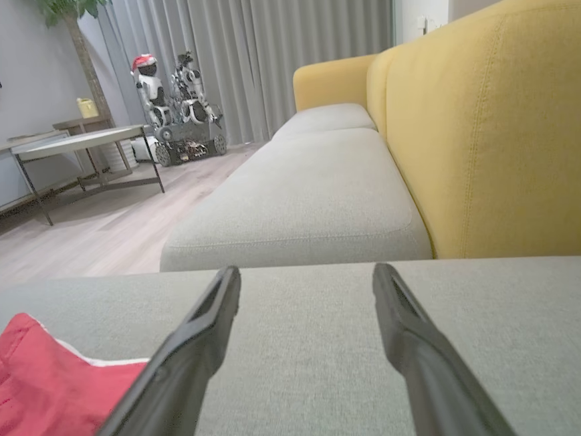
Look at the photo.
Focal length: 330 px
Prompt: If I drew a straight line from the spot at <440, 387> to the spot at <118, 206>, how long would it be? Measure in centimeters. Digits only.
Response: 249.1

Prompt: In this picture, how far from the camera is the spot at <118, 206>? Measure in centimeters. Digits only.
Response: 225.2

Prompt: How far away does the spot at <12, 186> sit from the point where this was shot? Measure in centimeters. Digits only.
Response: 224.4

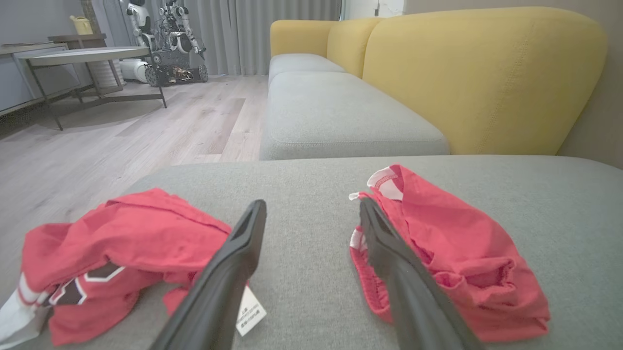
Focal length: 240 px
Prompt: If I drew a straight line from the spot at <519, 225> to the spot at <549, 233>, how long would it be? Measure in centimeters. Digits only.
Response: 3.6

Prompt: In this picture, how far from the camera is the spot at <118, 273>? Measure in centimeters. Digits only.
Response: 19.0

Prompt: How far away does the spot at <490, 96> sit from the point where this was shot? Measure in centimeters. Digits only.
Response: 61.6

